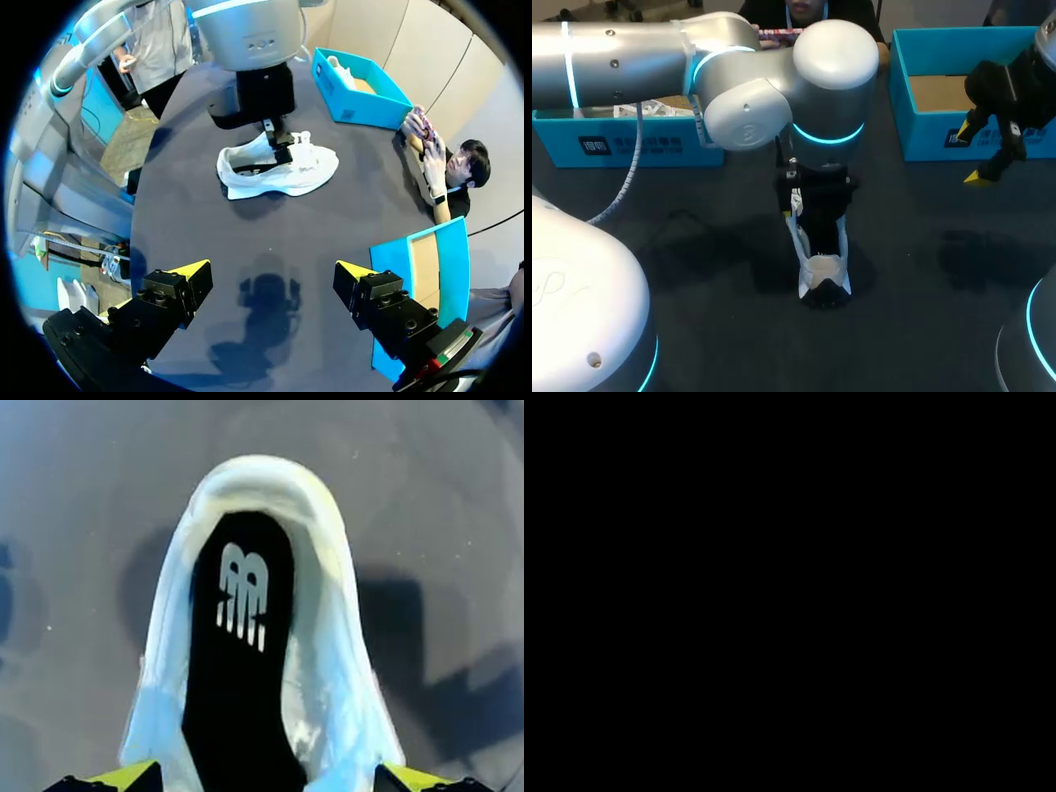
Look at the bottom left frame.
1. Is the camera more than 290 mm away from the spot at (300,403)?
no
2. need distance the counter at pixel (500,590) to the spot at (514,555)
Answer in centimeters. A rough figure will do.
around 4 cm
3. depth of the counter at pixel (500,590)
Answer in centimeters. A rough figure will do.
around 21 cm
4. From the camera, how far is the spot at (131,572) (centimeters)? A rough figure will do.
around 21 cm
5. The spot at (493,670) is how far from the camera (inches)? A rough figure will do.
around 8 in
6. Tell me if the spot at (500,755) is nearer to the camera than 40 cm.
yes
